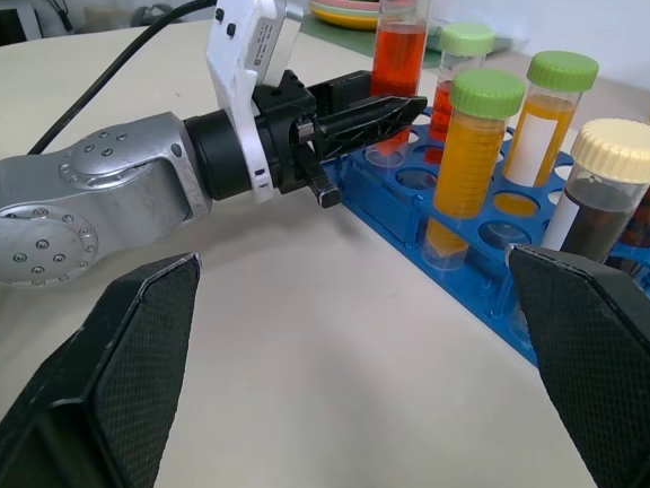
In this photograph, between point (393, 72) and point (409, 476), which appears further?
point (393, 72)

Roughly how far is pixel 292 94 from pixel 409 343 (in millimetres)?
145

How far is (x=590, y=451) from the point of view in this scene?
0.241ft

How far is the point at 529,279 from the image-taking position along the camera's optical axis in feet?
0.303

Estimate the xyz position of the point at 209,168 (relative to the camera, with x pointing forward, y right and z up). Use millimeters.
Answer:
(229, -59, 39)

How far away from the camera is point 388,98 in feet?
0.863

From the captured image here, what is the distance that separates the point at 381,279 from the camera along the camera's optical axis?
278 mm

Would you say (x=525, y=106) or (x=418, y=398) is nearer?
(x=418, y=398)

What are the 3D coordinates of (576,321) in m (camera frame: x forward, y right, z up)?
(0.077, 0.042, -0.013)

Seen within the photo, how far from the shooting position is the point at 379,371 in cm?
22.4

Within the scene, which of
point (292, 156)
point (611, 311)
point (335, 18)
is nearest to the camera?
point (611, 311)

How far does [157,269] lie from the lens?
0.083m

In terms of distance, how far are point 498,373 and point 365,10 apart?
0.627 meters

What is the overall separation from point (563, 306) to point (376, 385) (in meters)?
0.149

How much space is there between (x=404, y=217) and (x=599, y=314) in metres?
0.215

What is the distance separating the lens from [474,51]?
11.32 inches

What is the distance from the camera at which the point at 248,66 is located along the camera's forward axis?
0.210 metres

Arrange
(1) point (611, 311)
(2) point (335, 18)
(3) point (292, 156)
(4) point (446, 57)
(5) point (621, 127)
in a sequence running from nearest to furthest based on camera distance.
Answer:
(1) point (611, 311)
(5) point (621, 127)
(3) point (292, 156)
(4) point (446, 57)
(2) point (335, 18)

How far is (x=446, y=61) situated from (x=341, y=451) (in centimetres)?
24.5

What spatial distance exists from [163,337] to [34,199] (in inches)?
6.14

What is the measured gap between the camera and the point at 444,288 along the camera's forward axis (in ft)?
0.894

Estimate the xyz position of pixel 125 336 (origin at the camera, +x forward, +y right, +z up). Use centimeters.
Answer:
(6.4, -2.9, -1.3)

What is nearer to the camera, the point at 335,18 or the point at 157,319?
the point at 157,319
